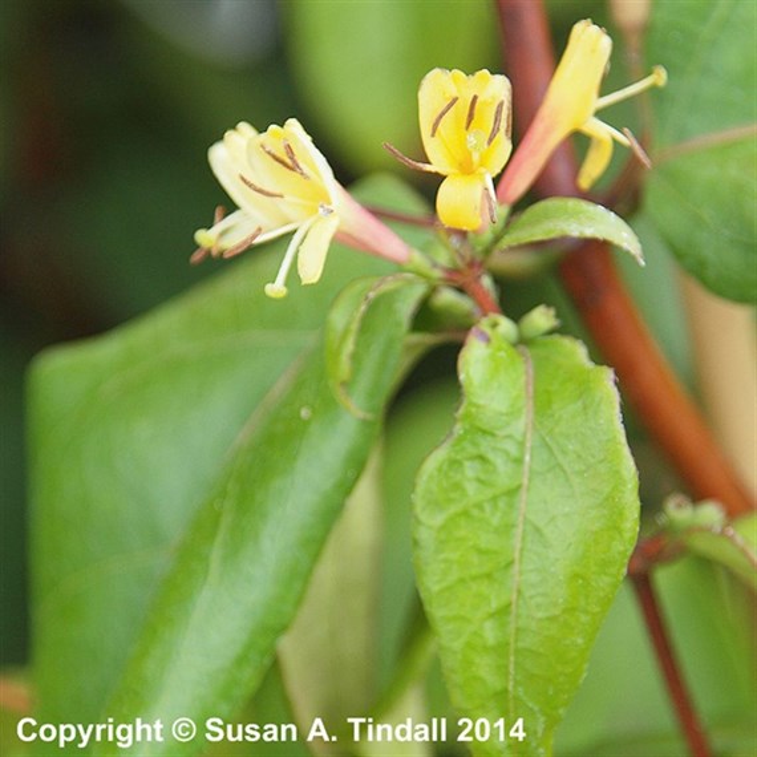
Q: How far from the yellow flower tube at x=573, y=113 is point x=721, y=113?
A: 2.5 centimetres
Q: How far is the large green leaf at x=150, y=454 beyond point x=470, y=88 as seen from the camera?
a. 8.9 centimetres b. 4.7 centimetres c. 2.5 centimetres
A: b
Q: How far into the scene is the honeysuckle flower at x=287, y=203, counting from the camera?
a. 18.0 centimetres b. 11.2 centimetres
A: a
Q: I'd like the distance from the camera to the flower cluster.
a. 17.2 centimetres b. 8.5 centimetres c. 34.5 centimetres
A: a
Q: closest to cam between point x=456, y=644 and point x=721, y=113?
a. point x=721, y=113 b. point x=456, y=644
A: b
